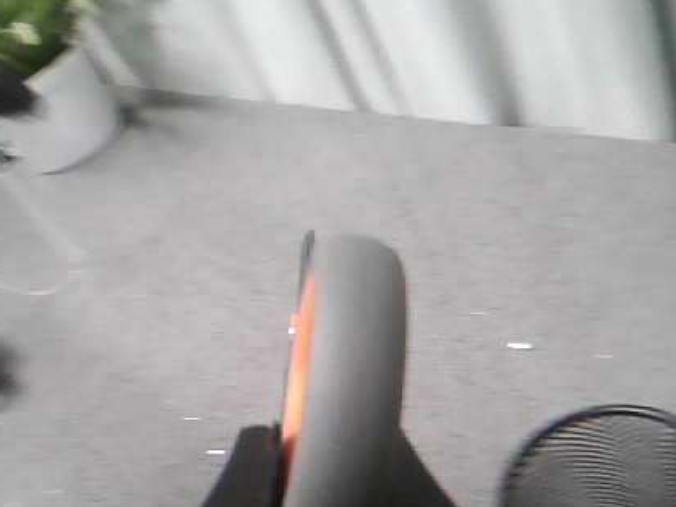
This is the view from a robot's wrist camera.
Query: Work out how far the surface at [430, 379] is from the camera's viewpoint. Report lengths in meters.
Result: Approximately 0.529 meters.
Query: The surface at [430, 379] to the surface at [380, 187], how far? Report lengths in meters.
Result: Approximately 0.254 meters.
Query: Which is the closer of the two, the surface at [472, 475] or the surface at [310, 457]?
Result: The surface at [310, 457].
Query: what depth is the surface at [64, 97] at
Report lengths in meters.
Result: Approximately 1.055 meters.
Query: How far away does the surface at [472, 204] sit from the point where this was shot? Report lengths in meters.
Result: Approximately 0.654 meters.
Query: depth of the surface at [229, 49]
Report lengths in meters.
Result: Approximately 0.968 meters.
